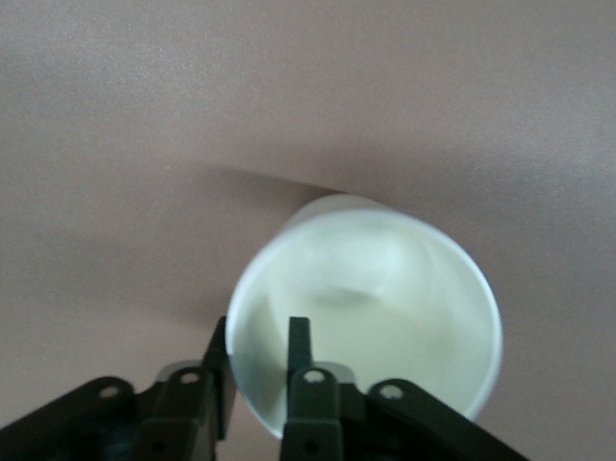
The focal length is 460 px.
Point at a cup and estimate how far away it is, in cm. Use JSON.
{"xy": [397, 303], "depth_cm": 18.0}
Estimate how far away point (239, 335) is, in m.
0.129
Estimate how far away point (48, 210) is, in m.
0.205
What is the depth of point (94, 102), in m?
0.198
